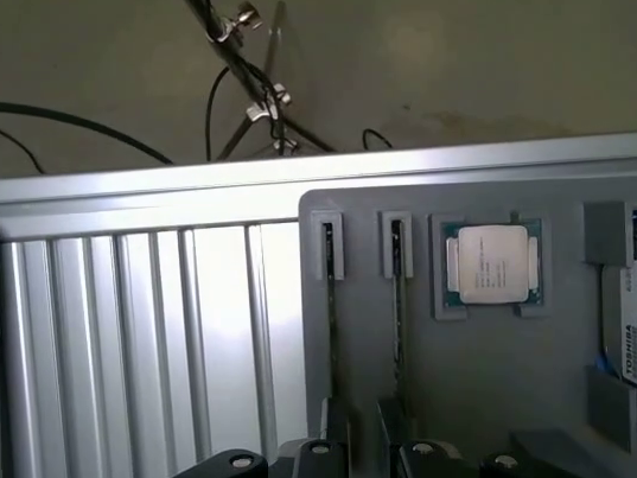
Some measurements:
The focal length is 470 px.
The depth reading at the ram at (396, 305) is 26cm.
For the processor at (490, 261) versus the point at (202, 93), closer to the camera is the processor at (490, 261).
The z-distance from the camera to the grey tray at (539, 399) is 27cm.
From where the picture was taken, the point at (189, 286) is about 27cm away.
